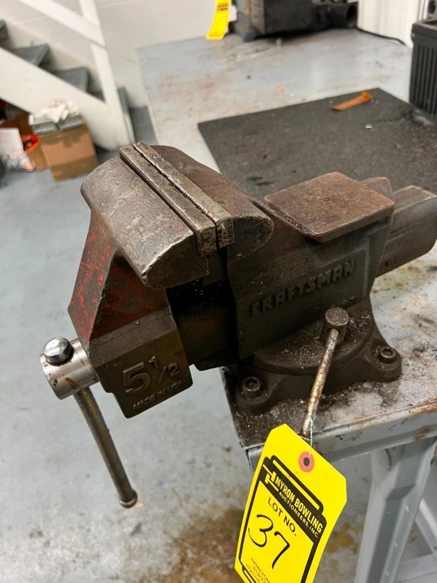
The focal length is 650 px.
From where the camera stands, is the cardboard box seen at x=69, y=152 or the orange object on table closer?
Answer:
the orange object on table
From where the camera stands, is the spot at x=161, y=241 or the spot at x=32, y=278 closer?
Answer:
the spot at x=161, y=241
From where the camera stands, is the spot at x=310, y=486 or the spot at x=278, y=130 closer?
Answer:
the spot at x=310, y=486
How distant is the cardboard box seen at x=69, y=152 from the orange object on table seen at x=353, y=102? Give it in cm.
Answer:
126 cm
